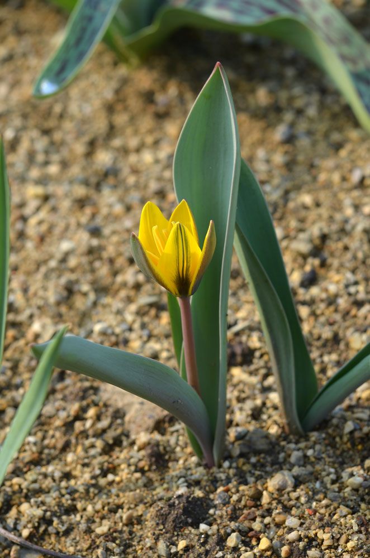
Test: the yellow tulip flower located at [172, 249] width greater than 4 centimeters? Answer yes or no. No.
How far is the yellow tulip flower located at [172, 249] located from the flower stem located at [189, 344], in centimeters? 4.3 centimeters.
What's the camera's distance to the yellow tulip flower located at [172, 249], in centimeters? 27.7 centimeters.
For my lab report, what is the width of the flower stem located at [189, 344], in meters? 0.003 meters.
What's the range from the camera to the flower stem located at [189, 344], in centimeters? 30.8 centimeters.
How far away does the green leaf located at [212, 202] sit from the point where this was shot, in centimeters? 31.5 centimeters.
